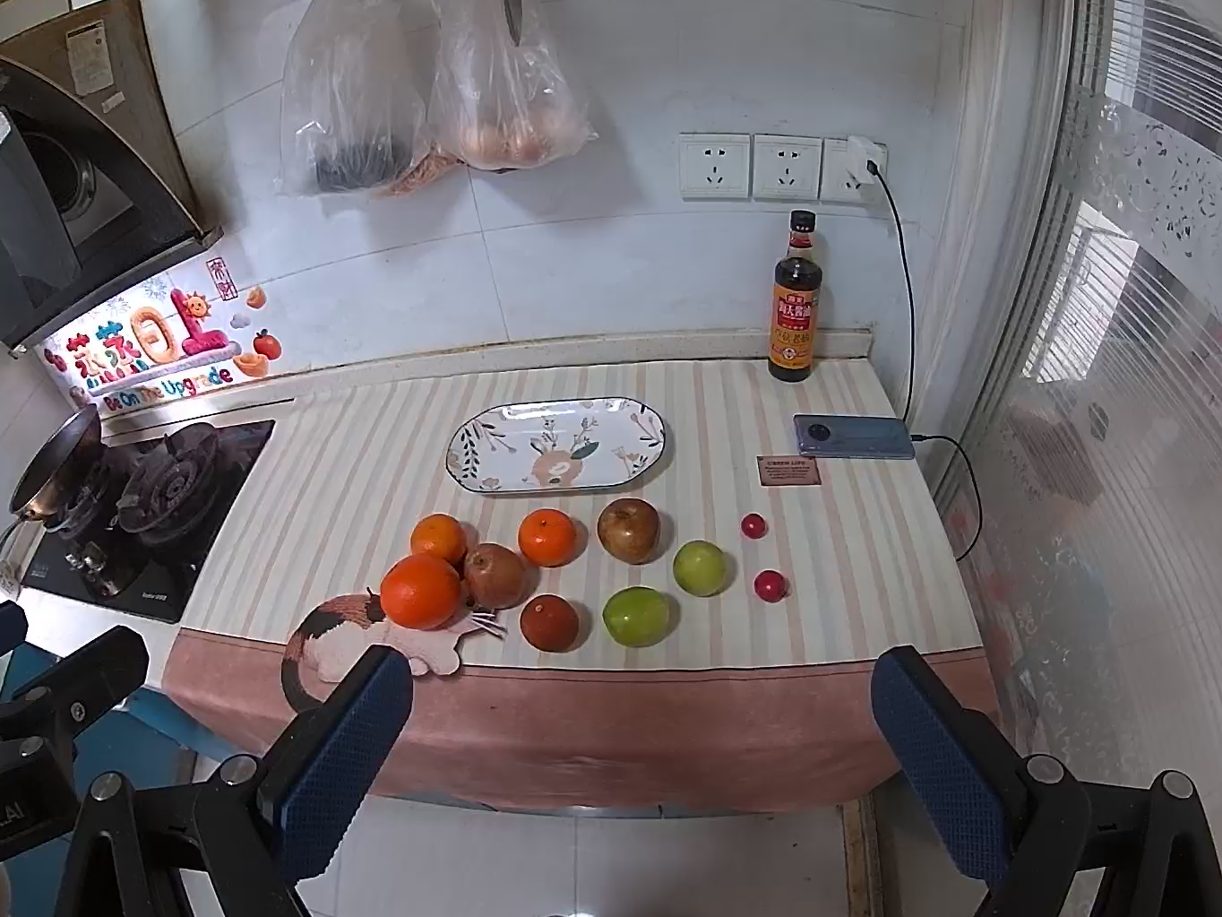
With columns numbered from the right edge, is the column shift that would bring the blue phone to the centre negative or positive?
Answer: positive
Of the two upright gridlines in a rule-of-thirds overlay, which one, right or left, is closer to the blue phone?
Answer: right
